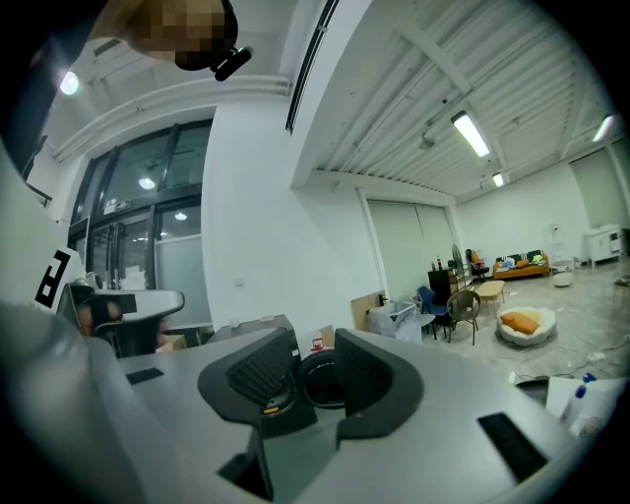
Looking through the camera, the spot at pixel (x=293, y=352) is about 0.81 meters away.
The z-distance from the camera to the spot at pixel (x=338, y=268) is 1.86 meters.
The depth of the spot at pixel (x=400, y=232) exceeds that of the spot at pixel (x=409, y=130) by 1.31 meters.
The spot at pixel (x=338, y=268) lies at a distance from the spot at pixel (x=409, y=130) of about 1.91 meters.
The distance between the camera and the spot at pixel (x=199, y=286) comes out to 1.59 meters.
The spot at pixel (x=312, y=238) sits 1.82 meters from the camera.
